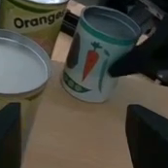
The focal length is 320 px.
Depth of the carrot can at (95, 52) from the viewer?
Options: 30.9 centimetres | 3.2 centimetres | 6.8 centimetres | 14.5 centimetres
30.9 centimetres
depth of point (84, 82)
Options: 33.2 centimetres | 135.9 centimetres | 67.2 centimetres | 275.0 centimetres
33.2 centimetres
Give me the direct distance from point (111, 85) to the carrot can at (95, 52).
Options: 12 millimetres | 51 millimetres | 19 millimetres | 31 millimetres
51 millimetres
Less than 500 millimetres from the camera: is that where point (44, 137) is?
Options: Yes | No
Yes
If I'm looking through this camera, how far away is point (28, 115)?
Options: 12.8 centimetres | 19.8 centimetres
19.8 centimetres
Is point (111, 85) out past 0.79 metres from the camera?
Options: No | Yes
No
